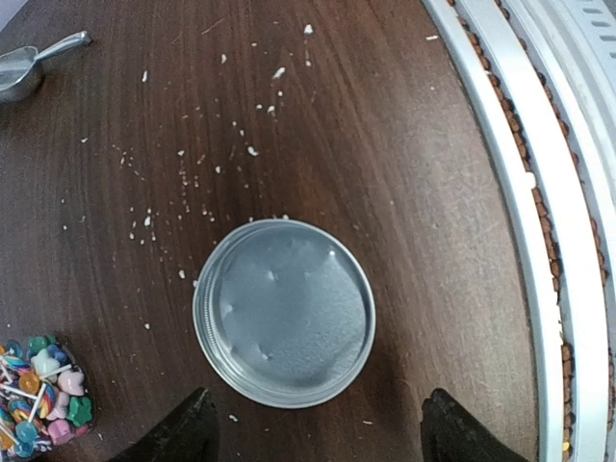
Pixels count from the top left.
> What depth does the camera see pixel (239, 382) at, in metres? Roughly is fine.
The depth is 0.15 metres.
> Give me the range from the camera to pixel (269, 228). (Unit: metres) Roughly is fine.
Roughly 0.15 metres.
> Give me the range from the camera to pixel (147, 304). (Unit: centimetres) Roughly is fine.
17 centimetres, roughly.
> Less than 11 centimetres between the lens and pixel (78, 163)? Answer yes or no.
No
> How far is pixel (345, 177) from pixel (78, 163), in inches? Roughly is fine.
Around 8 inches, point to point.
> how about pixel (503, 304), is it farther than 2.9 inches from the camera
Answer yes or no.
Yes
